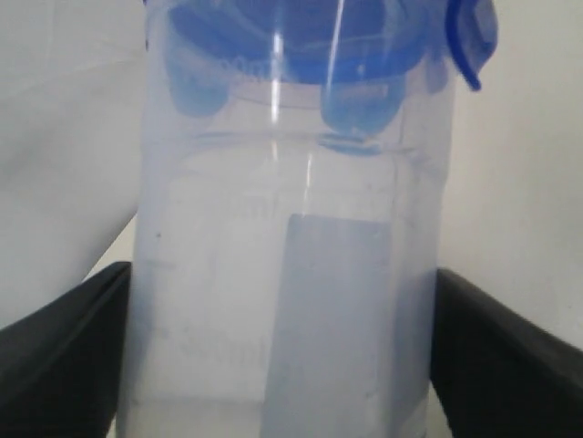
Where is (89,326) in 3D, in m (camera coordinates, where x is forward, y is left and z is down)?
(0.088, 0.039, 0.025)

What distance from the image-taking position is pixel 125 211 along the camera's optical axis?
510 mm

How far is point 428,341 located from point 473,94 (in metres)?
0.250

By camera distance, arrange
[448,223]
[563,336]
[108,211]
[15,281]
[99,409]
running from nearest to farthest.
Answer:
1. [99,409]
2. [563,336]
3. [448,223]
4. [15,281]
5. [108,211]

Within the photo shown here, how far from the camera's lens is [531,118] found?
270 mm

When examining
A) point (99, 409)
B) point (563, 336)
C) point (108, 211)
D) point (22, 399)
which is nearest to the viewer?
point (22, 399)

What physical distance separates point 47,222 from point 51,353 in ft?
1.347

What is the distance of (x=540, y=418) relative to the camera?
0.229 feet

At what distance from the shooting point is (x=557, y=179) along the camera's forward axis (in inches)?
8.90

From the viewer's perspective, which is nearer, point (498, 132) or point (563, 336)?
point (563, 336)

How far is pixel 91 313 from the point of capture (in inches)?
3.51

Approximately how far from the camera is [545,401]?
0.226 ft

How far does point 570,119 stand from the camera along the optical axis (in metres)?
0.255

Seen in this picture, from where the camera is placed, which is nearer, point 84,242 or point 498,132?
point 498,132

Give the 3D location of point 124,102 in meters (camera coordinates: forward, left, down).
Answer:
(0.536, 0.196, -0.114)

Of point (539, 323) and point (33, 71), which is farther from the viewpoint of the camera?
point (33, 71)

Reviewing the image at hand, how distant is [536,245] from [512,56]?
0.638ft

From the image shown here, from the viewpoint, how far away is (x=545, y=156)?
0.242m

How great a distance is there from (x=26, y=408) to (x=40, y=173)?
42.7 centimetres

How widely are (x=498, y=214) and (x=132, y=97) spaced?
17.88 inches

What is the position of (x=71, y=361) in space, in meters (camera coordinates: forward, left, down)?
(0.082, 0.039, 0.029)

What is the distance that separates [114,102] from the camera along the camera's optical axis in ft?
1.717
